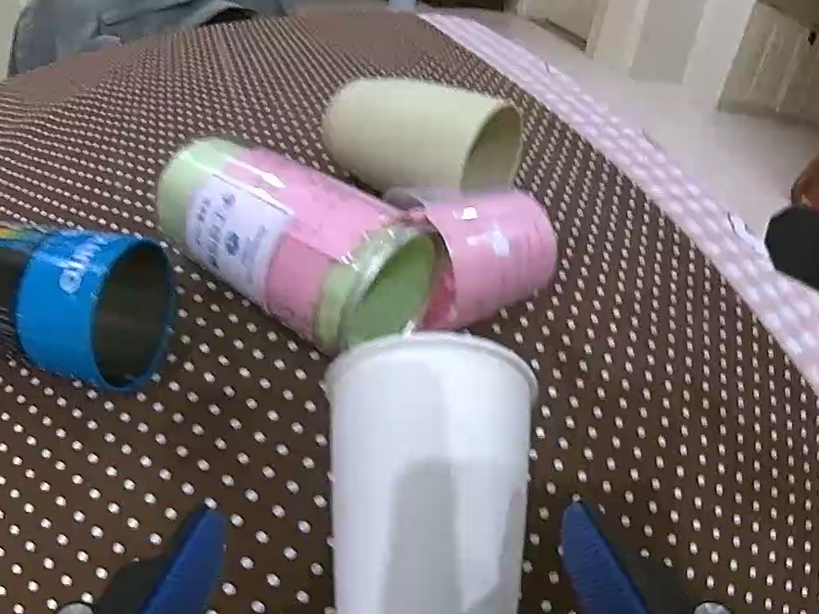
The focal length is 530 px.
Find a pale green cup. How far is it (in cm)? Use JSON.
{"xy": [420, 137], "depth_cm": 25.7}
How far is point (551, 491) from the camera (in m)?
0.203
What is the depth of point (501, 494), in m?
0.142
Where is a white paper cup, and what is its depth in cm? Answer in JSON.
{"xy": [428, 492], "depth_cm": 13.8}
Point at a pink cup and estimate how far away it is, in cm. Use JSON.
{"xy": [488, 253], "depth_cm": 21.1}
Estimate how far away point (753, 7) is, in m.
1.977
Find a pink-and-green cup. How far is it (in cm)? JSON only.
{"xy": [291, 244], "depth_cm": 19.4}
